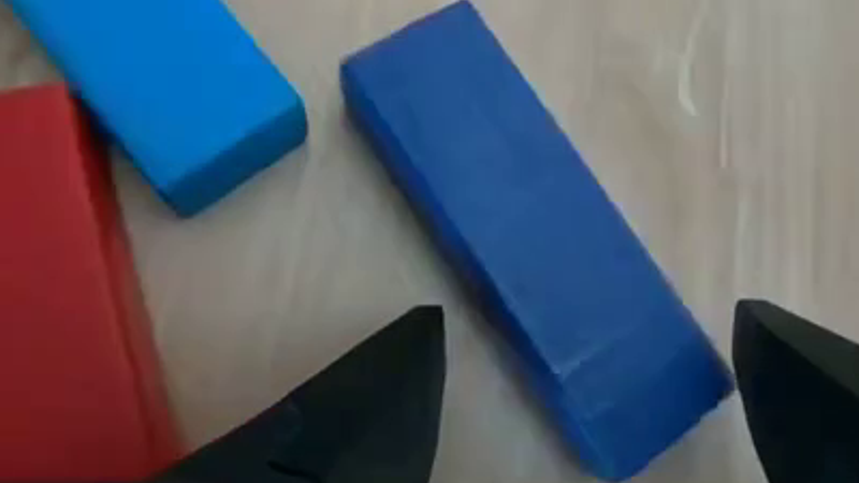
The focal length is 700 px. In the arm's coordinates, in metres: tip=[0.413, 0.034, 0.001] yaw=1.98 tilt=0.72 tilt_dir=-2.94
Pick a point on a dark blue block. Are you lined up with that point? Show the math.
Dark blue block: at (533, 232)
Where the gripper would land if lowered vertically: (580, 332)
Error right in the picture: about -0.010 m
Error up in the picture: about 0.012 m
Picture right, in the arm's axes = (cos(yaw), sin(yaw)) = (cos(1.98), sin(1.98)) = (-0.398, 0.917)
Picture up, in the arm's axes = (-sin(yaw), cos(yaw)) = (-0.917, -0.398)
Move = error right * picture right + error up * picture up = -0.010 * (-0.398, 0.917) + 0.012 * (-0.917, -0.398) = (-0.007, -0.014) m
New position = tip + move = (0.413, 0.034) + (-0.007, -0.014) = (0.406, 0.020) m
Distance to move = sqrt((-0.007)^2 + (-0.014)^2) = 0.016 m
Lined up (within 0.02 m)? 0.016 < 0.02, so yes
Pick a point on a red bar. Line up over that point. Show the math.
Red bar: at (35, 381)
Where the gripper would land if lowered vertically: (580, 332)
Error right in the picture: about -0.072 m
Error up in the picture: about -0.011 m
Picture right, in the arm's axes = (cos(yaw), sin(yaw)) = (cos(1.98), sin(1.98)) = (-0.398, 0.917)
Picture up, in the arm's axes = (-sin(yaw), cos(yaw)) = (-0.917, -0.398)
Move = error right * picture right + error up * picture up = -0.072 * (-0.398, 0.917) + (-0.011) * (-0.917, -0.398) = (0.039, -0.062) m
New position = tip + move = (0.413, 0.034) + (0.039, -0.062) = (0.452, -0.028) m
Distance to move = sqrt(0.039^2 + (-0.062)^2) = 0.073 m
Lined up already (within 0.02 m)? 0.073 >= 0.02, so no
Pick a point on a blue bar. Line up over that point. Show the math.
Blue bar: at (183, 91)
Where the gripper would land if lowered vertically: (580, 332)
Error right in the picture: about -0.061 m
Error up in the picture: about 0.030 m
Picture right, in the arm's axes = (cos(yaw), sin(yaw)) = (cos(1.98), sin(1.98)) = (-0.398, 0.917)
Picture up, in the arm's axes = (-sin(yaw), cos(yaw)) = (-0.917, -0.398)
Move = error right * picture right + error up * picture up = -0.061 * (-0.398, 0.917) + 0.030 * (-0.917, -0.398) = (-0.003, -0.068) m
New position = tip + move = (0.413, 0.034) + (-0.003, -0.068) = (0.410, -0.034) m
Distance to move = sqrt((-0.003)^2 + (-0.068)^2) = 0.068 m
Lined up already (within 0.02 m)? 0.068 >= 0.02, so no
